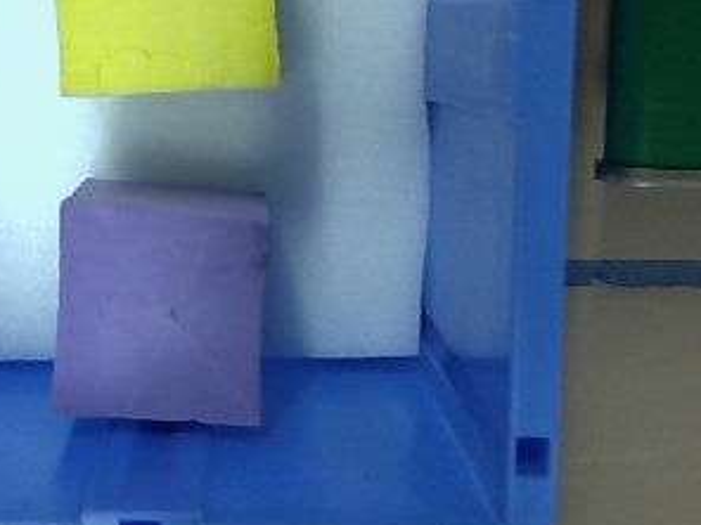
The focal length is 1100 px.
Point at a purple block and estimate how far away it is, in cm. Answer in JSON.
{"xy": [162, 266], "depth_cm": 30.4}
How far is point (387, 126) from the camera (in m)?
0.355
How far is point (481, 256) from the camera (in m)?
0.288
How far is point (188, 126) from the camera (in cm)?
35.5
